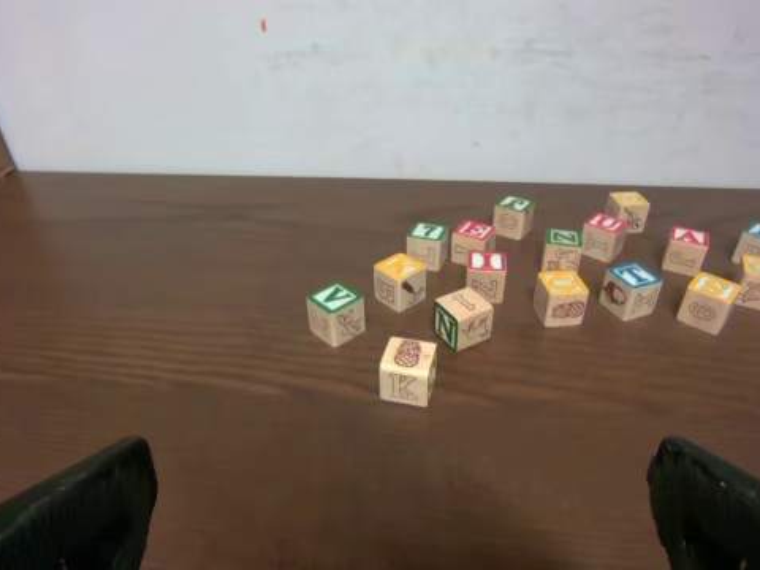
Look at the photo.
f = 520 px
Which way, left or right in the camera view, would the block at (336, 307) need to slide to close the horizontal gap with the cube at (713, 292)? right
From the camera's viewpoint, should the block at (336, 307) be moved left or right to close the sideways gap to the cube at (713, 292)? right
